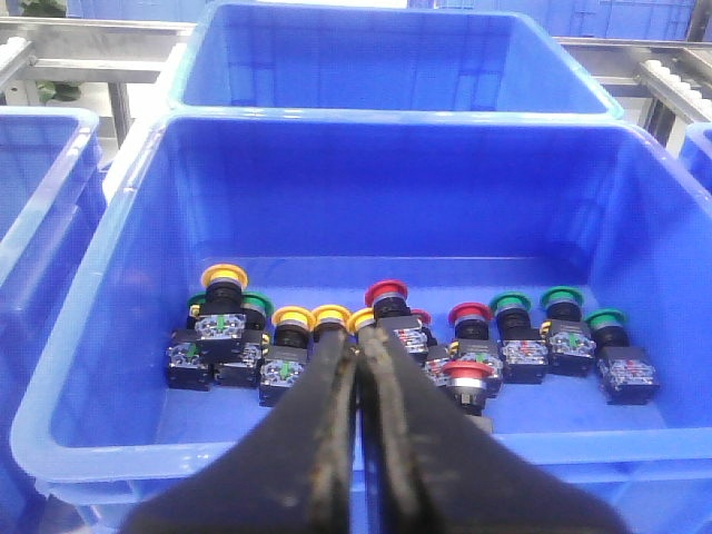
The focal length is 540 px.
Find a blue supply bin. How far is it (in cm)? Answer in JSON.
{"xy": [295, 58], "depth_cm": 76.0}
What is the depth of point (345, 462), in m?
0.09
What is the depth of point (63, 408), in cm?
25.6
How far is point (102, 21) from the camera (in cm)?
105.2
